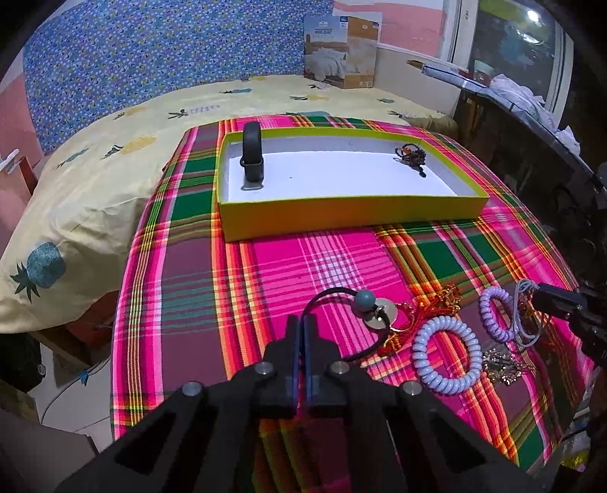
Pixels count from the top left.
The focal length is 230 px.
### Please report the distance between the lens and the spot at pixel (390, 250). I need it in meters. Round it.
About 0.17 m.

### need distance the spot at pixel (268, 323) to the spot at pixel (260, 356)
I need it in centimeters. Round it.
About 2 cm.

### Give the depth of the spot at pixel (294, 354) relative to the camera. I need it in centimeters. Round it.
About 9 cm.

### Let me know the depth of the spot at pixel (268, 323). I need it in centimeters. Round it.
About 13 cm.

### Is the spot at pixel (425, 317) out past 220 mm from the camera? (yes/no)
No.

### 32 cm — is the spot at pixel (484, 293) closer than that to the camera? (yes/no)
Yes.

